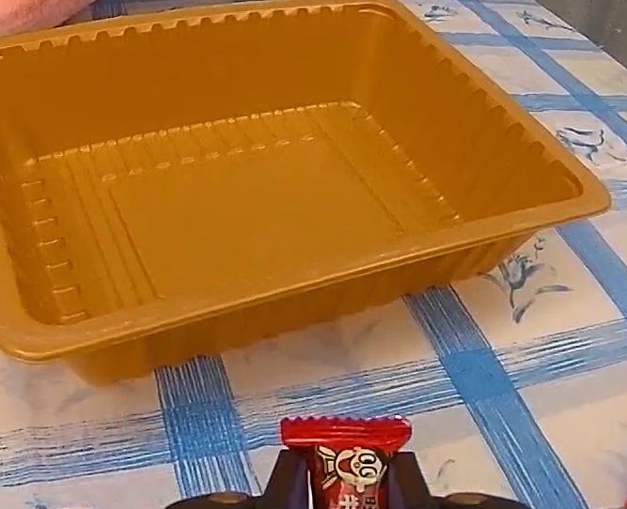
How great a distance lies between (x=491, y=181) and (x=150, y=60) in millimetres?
196

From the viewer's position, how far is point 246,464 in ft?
0.826

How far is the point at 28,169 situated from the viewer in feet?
1.172

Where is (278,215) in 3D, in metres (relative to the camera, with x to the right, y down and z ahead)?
(-0.018, -0.020, 0.357)

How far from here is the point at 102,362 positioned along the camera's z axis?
251 millimetres

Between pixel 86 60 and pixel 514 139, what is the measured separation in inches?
9.00

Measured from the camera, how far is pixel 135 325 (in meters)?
0.216

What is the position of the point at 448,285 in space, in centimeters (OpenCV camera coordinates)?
(6.6, 1.5, 34.1)

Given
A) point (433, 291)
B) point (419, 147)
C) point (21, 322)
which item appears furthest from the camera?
point (419, 147)

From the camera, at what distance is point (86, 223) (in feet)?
1.095

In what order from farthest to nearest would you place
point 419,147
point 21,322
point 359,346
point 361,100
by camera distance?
point 361,100
point 419,147
point 359,346
point 21,322

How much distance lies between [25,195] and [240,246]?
116 millimetres

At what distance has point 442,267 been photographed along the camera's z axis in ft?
1.015

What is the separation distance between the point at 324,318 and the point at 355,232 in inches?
2.58

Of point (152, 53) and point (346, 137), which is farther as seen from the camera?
point (346, 137)

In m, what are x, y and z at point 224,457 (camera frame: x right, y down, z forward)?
(-0.034, 0.075, 0.252)

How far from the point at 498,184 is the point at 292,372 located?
0.154 metres

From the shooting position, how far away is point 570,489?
0.848ft

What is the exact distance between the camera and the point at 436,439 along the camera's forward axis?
27.1 cm

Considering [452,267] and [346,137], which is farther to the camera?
[346,137]

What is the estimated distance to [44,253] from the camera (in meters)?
0.314

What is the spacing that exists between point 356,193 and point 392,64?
0.096 metres

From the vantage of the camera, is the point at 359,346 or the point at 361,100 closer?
the point at 359,346
